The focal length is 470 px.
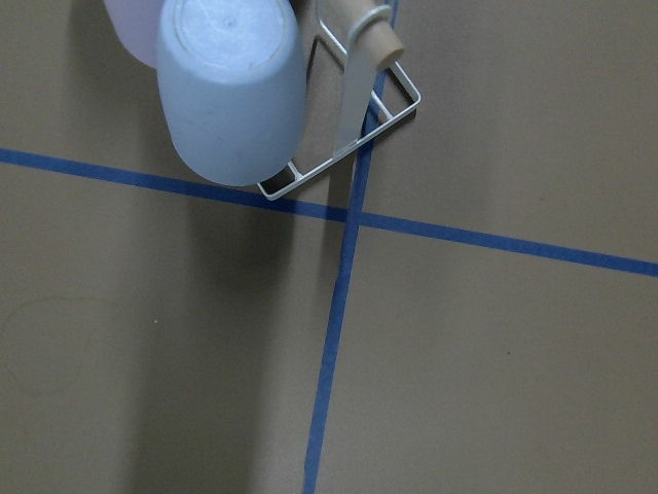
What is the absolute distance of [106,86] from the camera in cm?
34.0

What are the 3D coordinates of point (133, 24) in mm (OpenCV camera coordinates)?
(-101, -114, 244)

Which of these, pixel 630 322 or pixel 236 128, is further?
pixel 630 322

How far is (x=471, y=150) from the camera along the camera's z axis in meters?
0.345

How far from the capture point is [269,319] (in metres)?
0.333

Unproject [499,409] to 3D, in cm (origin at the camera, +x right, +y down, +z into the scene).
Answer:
(12.0, 11.5, 33.3)

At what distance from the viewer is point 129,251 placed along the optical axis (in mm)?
333

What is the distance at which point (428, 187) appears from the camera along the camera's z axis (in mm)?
342

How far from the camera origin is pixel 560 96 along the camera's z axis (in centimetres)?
34.9

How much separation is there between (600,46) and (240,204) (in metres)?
0.292

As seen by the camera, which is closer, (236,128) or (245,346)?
(236,128)

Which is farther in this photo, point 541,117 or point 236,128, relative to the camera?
point 541,117

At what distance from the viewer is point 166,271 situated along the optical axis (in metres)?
0.333

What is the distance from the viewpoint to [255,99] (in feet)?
0.626

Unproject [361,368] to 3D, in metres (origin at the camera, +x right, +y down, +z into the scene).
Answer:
(0.023, 0.087, 0.333)

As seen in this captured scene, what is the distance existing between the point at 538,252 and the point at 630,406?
127mm

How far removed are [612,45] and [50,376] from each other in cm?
47.0

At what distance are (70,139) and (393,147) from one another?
231 millimetres

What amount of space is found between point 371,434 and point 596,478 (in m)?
0.163

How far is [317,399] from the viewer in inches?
13.01
